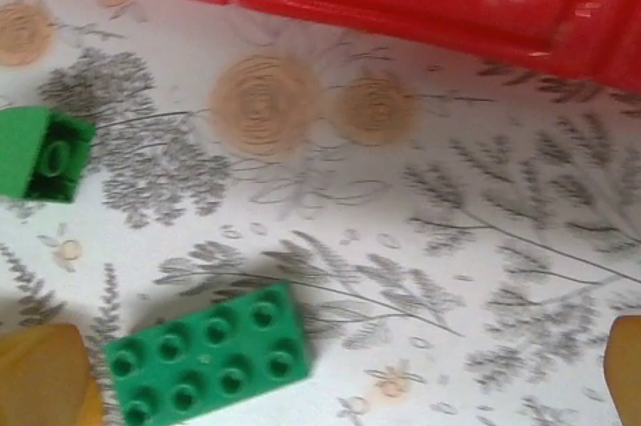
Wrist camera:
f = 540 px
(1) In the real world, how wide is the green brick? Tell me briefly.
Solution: roughly 3.1cm
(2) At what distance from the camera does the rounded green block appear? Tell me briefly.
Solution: Approximately 17.4cm.
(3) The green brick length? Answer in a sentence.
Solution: I'd put the green brick at 6.4cm.
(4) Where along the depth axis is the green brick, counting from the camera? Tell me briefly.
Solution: Looks like 17.2cm.
